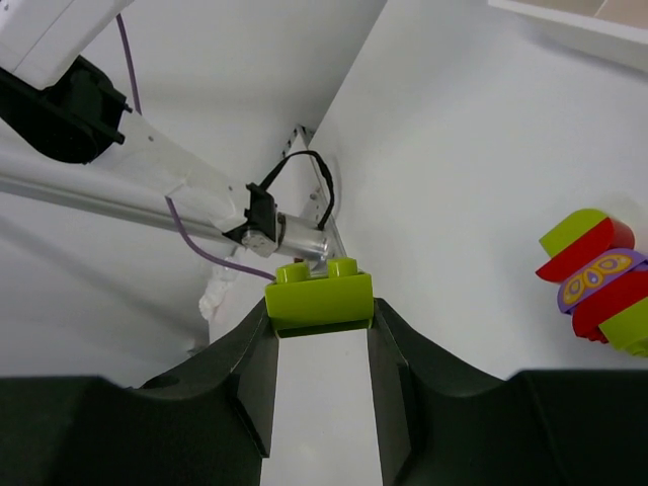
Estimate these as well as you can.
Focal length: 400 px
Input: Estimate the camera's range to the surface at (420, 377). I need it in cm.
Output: Looks like 7.3 cm.
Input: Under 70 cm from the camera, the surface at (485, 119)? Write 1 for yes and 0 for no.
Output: 1
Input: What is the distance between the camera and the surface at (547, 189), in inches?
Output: I'd estimate 13.4 in.
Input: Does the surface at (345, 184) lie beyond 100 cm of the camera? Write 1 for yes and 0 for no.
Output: 0
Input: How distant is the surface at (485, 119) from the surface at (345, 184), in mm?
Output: Estimated: 267 mm.
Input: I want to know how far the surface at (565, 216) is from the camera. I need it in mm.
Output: Somewhere near 322 mm.
